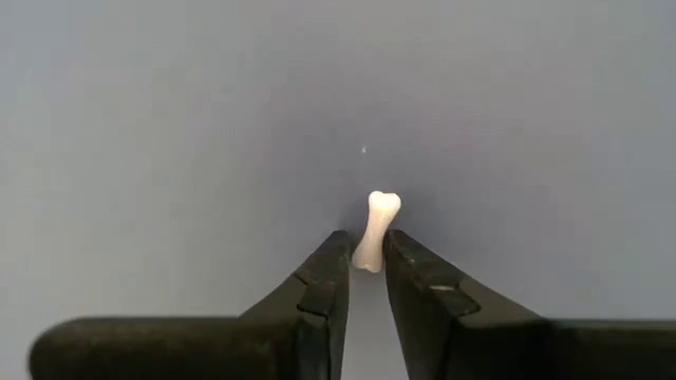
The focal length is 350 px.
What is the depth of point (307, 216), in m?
0.109
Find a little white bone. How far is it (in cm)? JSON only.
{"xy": [375, 231], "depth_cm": 10.9}
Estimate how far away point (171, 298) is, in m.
0.116
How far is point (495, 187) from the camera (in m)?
0.106
